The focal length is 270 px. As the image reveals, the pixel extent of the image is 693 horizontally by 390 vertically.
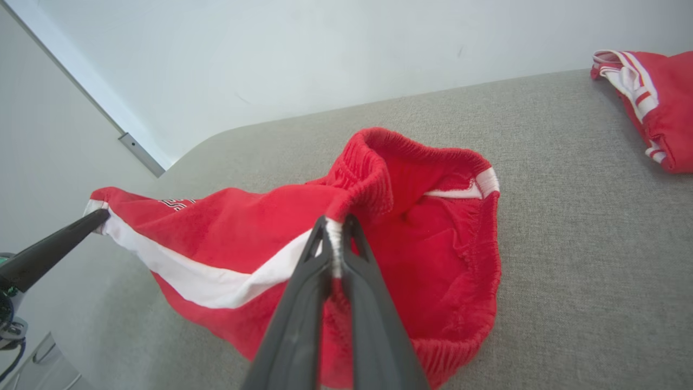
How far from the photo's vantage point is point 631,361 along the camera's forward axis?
4.13 inches

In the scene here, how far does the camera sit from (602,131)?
0.198 metres

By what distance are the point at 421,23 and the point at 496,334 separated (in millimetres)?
451

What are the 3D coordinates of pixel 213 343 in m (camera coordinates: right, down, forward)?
(-0.095, 0.107, 0.188)

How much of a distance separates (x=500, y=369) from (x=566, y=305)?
0.047 meters

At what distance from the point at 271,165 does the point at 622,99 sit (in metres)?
0.344

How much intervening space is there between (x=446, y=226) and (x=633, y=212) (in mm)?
107

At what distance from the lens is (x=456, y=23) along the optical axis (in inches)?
15.88

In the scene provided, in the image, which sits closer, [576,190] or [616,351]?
[616,351]

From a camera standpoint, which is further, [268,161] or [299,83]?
[299,83]

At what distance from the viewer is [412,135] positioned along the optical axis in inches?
11.10

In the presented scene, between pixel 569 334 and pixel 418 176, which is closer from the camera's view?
pixel 569 334

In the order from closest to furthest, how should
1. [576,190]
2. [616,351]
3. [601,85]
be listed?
[616,351]
[576,190]
[601,85]

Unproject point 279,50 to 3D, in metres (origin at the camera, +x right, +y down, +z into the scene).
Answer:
(-0.130, -0.284, 0.522)

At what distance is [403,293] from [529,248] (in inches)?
3.14

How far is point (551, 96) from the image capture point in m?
0.253

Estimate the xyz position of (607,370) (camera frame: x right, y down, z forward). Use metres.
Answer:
(0.111, 0.075, 0.106)

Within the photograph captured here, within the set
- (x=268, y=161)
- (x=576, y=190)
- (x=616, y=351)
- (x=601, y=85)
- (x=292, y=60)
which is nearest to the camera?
(x=616, y=351)

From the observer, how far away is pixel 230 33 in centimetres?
52.9

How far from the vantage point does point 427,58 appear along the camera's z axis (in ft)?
1.475

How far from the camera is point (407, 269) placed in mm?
168

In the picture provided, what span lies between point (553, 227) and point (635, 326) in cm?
6.1

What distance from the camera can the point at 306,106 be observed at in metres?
0.583
